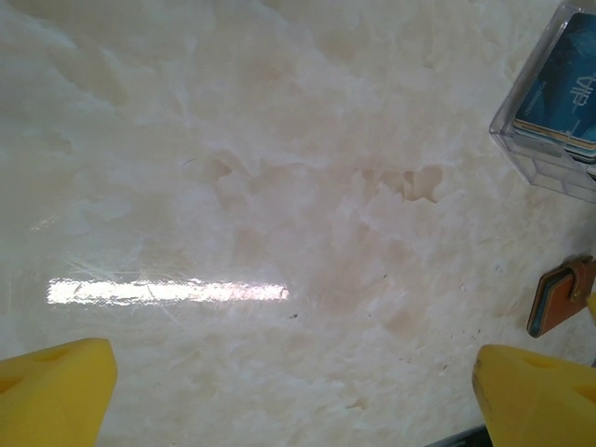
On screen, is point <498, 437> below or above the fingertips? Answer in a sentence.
In the picture, point <498, 437> is below the fingertips.
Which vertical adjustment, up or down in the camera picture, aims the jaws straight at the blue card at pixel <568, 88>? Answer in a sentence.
The gripper, to aim squarely at the blue card at pixel <568, 88>, must move in the image up.
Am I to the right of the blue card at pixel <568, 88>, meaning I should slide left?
No
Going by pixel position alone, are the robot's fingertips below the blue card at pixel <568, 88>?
Yes.
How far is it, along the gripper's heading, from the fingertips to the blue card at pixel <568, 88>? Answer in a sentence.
The remaining forward travel before the fingers are even with the blue card at pixel <568, 88> is 0.202 metres.
